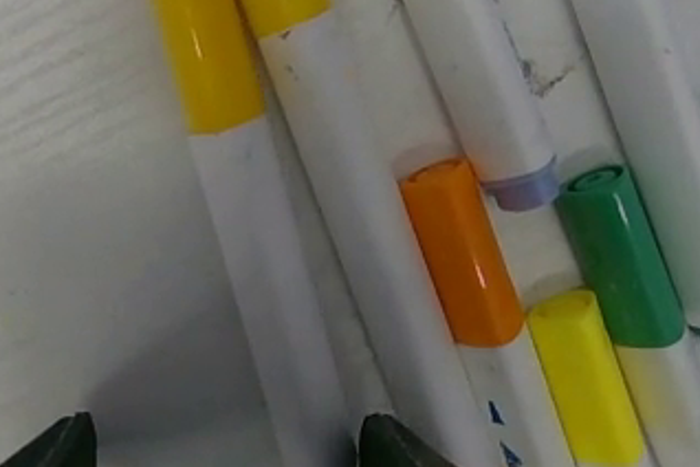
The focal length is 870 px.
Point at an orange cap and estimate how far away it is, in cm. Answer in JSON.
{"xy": [443, 199], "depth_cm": 13.9}
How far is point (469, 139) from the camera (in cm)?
14.0
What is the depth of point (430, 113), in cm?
14.2
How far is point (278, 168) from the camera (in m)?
0.14
